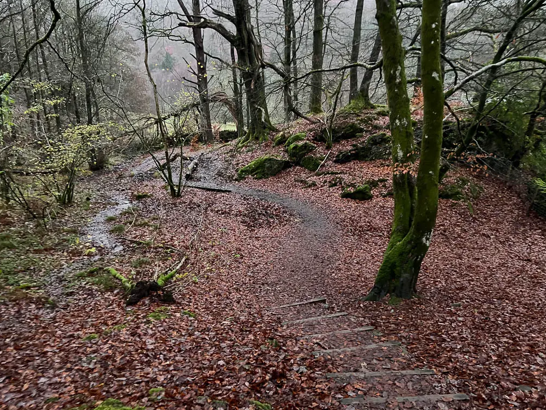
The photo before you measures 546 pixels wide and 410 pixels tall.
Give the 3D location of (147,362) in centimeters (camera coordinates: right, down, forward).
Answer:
(-167, 208, 374)

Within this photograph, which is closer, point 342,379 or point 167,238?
point 342,379

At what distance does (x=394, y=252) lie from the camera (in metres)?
5.70

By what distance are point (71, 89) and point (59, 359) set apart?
1330 cm

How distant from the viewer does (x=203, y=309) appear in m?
5.66

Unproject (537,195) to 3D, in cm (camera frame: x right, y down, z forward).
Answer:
(882, -31, 937)

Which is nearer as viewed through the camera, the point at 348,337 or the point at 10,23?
the point at 348,337

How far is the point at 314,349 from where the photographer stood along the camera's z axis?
14.2 ft

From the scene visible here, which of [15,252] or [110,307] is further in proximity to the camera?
[15,252]

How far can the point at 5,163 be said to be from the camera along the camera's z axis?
7880 millimetres

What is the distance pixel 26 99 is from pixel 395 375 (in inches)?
759

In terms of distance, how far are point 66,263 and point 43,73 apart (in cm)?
1612

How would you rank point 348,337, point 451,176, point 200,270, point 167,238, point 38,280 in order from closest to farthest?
point 348,337 → point 38,280 → point 200,270 → point 167,238 → point 451,176

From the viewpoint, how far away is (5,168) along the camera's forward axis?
25.9 feet

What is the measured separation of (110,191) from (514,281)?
49.6 ft

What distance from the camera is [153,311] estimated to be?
17.2 ft

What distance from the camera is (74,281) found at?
19.4 ft

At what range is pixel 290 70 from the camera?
59.4ft

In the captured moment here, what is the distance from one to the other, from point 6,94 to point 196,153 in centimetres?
1339

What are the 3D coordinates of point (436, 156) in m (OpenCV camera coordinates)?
(2.96, -0.87, 5.07)

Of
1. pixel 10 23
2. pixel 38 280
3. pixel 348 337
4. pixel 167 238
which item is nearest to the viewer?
pixel 348 337

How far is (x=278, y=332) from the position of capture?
4.91 m

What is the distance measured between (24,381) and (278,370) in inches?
113
